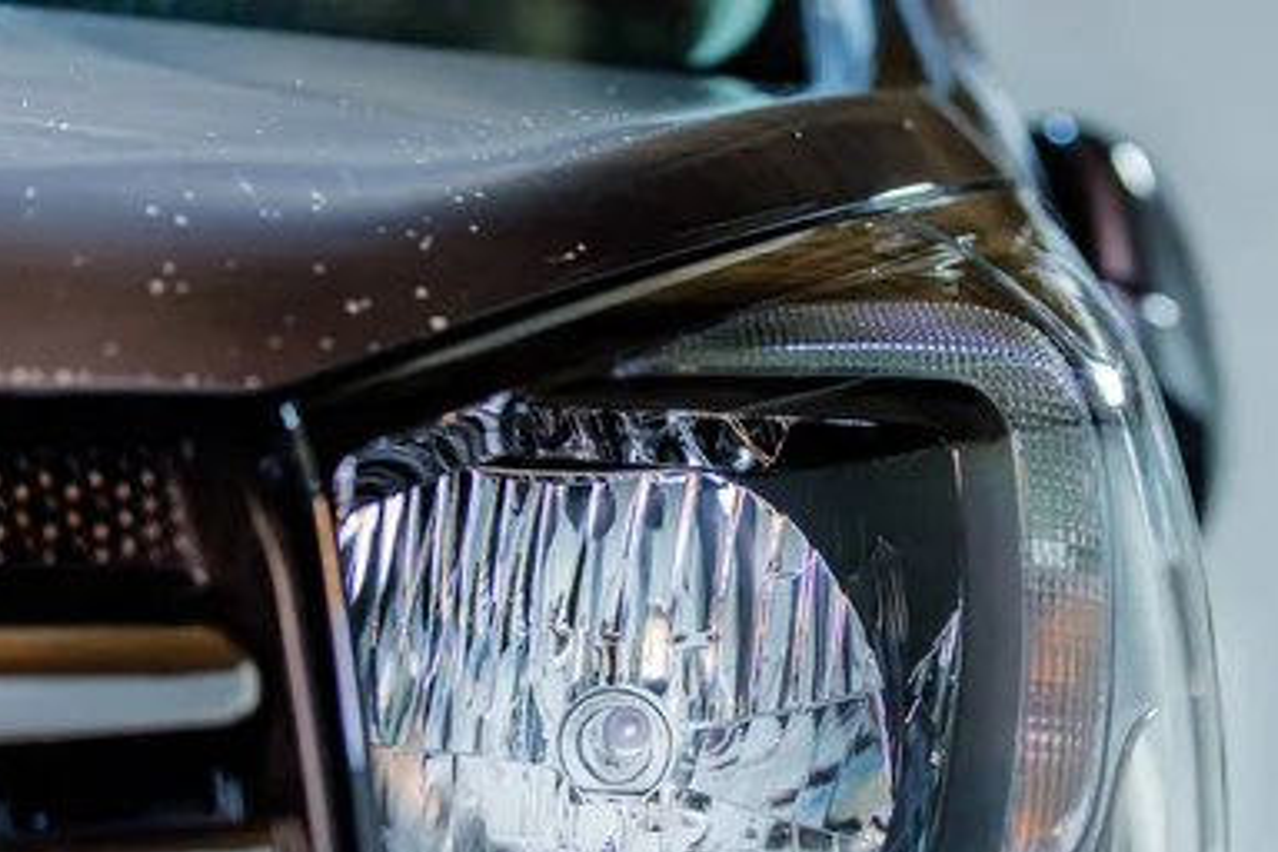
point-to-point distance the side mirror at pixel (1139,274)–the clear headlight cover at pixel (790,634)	57 cm.
